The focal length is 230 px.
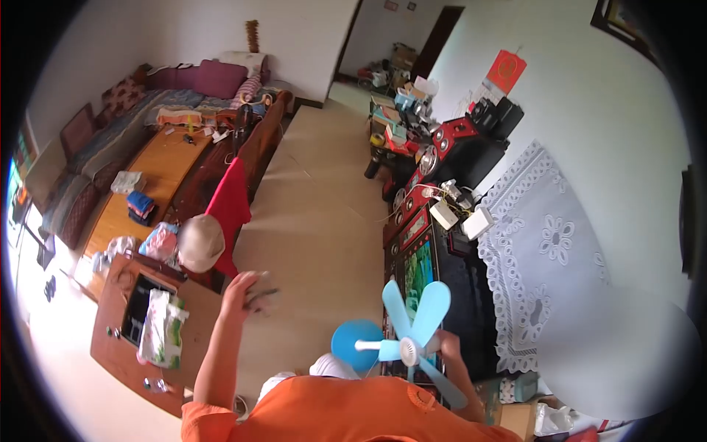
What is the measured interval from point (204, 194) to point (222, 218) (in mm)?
719

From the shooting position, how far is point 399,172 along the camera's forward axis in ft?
5.941

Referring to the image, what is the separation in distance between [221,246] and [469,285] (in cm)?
117.9

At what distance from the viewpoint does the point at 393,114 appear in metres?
2.001

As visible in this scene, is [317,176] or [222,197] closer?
[222,197]

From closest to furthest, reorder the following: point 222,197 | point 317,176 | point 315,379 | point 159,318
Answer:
point 315,379
point 159,318
point 222,197
point 317,176

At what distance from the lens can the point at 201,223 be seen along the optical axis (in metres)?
0.665

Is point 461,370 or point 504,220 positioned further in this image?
point 504,220

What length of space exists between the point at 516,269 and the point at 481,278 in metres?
0.213

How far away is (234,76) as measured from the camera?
5.397 ft

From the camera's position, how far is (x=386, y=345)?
24.82 inches

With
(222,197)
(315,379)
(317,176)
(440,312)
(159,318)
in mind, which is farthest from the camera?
(317,176)

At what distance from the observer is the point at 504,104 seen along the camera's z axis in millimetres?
973

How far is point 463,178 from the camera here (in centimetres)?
138.2

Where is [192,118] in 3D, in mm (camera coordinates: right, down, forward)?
(-1509, -966, 1566)

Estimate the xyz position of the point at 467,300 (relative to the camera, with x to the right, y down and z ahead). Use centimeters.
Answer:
(60.9, 41.7, 104.2)

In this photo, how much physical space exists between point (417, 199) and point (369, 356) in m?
0.945

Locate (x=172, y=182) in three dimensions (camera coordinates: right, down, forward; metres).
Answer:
(-1.337, -0.291, 1.267)

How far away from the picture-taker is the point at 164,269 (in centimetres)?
77.6

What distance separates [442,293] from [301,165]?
1.711 metres

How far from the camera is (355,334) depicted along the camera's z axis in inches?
40.09

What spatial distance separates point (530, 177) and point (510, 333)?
72.9 cm
